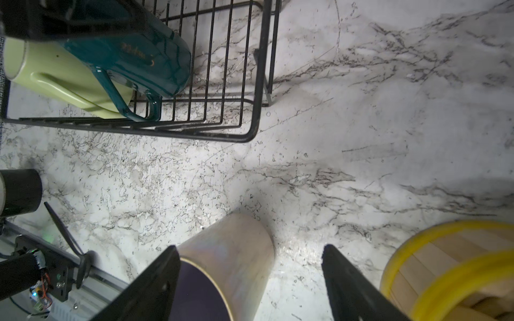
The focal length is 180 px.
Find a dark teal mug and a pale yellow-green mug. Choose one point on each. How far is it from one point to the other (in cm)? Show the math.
Dark teal mug: pixel (145, 60), depth: about 18.3 cm
Pale yellow-green mug: pixel (40, 66), depth: about 18.4 cm
Difference across the image: about 11.0 cm
Depth difference = 18.4 - 18.3 = 0.1 cm
Total distance = sqrt(difference across the image^2 + depth difference^2) = sqrt(11.0^2 + 0.1^2) = 11.0 cm
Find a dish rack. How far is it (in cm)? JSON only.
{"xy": [215, 110], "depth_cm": 25.5}
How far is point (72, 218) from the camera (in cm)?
35.3
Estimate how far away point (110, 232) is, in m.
0.315
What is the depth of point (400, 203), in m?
0.180
